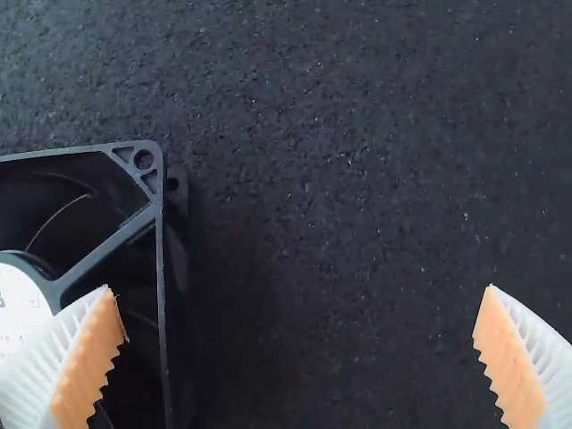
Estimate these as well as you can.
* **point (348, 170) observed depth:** 147 mm.
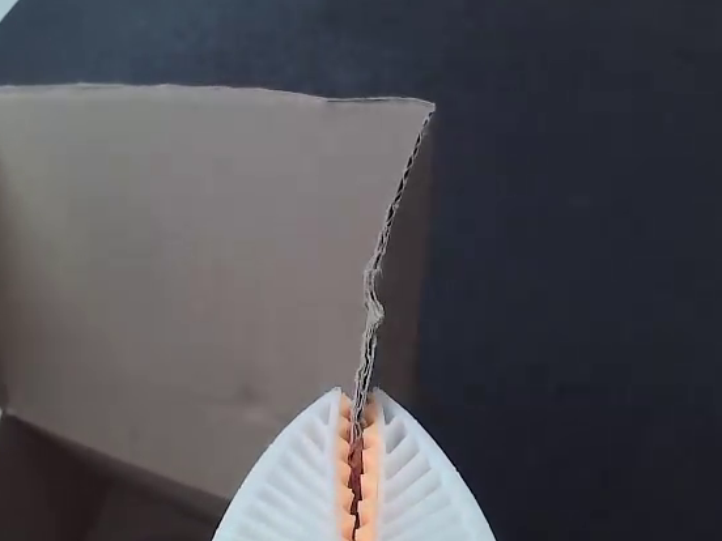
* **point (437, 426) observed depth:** 315 mm.
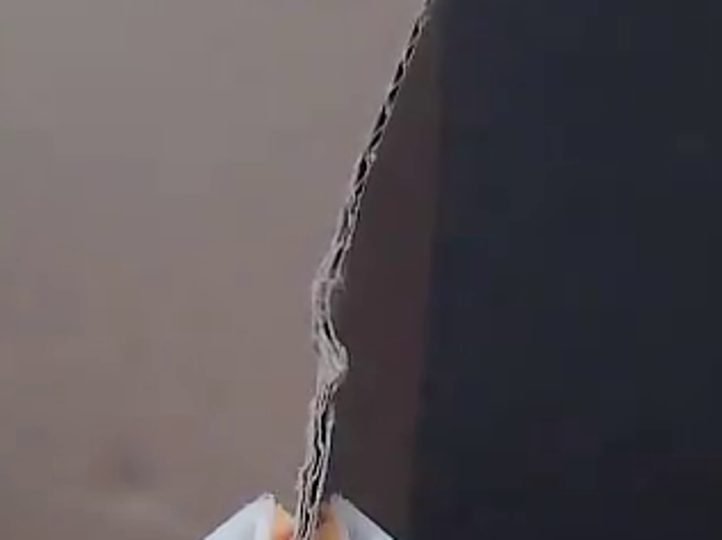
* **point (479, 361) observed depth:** 346 mm.
